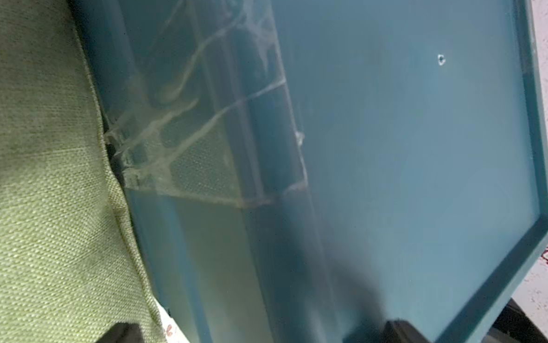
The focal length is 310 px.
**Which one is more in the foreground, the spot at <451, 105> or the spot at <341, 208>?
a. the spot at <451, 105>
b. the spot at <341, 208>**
b. the spot at <341, 208>

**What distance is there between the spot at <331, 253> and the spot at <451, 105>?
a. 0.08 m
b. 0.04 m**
a. 0.08 m

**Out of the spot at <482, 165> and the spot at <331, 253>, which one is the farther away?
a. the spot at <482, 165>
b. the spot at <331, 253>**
a. the spot at <482, 165>

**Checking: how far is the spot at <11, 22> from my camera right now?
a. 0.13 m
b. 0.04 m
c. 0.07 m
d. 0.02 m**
a. 0.13 m

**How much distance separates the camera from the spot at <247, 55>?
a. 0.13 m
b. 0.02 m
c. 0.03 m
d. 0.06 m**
d. 0.06 m

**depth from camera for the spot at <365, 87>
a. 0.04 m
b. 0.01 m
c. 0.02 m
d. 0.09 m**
d. 0.09 m

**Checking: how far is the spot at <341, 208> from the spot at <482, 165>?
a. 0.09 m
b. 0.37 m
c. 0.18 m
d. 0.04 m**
a. 0.09 m

